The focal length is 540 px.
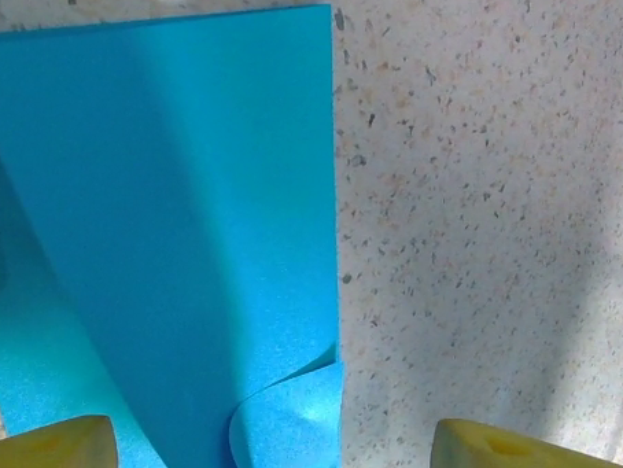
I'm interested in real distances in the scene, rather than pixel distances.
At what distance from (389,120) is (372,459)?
0.429 ft

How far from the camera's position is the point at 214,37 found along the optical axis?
4.50 inches

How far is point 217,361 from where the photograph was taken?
14.1 cm

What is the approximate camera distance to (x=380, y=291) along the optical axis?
180 mm

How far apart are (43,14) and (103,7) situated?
0.011 meters

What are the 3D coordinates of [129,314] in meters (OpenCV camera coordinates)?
(-0.042, 0.019, 0.119)

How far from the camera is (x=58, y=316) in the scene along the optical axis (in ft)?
0.353

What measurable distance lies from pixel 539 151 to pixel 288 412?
14.2 cm

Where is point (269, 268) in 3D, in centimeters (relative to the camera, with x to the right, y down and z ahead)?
(-1.1, 0.9, 14.4)

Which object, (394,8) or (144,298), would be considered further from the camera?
(394,8)

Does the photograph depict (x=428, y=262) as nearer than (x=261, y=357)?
No

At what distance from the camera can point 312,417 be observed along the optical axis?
0.173 m

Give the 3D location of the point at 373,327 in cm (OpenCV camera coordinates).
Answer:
(2.1, 3.2, 18.3)

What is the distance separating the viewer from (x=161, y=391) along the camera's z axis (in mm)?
131

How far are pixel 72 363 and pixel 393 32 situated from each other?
119 millimetres

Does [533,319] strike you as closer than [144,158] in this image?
No

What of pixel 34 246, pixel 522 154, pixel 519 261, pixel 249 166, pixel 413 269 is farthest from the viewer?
pixel 519 261

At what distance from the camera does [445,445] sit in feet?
0.291

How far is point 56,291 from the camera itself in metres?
0.106

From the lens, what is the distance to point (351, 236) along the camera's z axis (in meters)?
0.163

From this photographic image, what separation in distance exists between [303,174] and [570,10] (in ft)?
0.432

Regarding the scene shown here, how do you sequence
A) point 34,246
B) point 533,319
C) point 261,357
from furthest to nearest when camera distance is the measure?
point 533,319
point 261,357
point 34,246

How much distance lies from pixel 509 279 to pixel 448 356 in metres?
0.045
